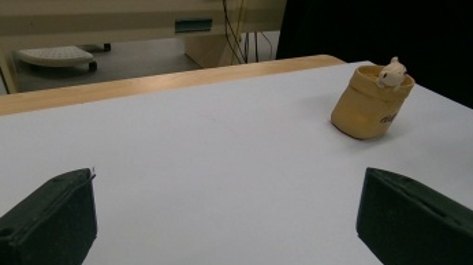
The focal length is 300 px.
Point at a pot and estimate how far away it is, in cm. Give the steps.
Location: (372, 103)
Edge pixels: (349, 83), (398, 112)
Size in the image = √((398 - 349)² + (112 - 83)²) = 57 px
True size ≈ 7.4 cm
Distance from the camera = focal length · true size / size in the image = 300 · 7.4 / 57 = 38.9 cm
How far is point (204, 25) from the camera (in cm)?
155.9
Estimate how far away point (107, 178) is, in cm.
29.9
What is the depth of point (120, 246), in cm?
24.0
